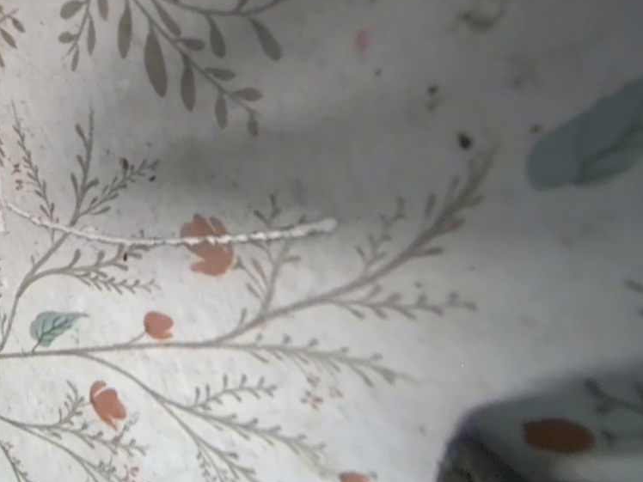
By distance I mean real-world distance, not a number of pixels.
Determine the distance from the spot at [278, 205] to the spot at [566, 282]. A rough figure will do. Use a full sentence.
=> In the real scene, the spot at [278, 205] and the spot at [566, 282] are separated by 43mm, point to point.
How far away from the viewer does the spot at [547, 475] sit? A rough figure will do. Use a full sentence.
=> The distance from the camera to the spot at [547, 475] is 108mm.
Which of these is closer to the viewer: the spot at [617, 60] or the spot at [599, 439]? Use a full sentence.
=> The nearer to the camera, of the spot at [617, 60] and the spot at [599, 439], is the spot at [617, 60].
Estimate the distance from the camera to the spot at [566, 282]. A rough figure will do. Tell me briefly.
=> The spot at [566, 282] sits 94mm from the camera.
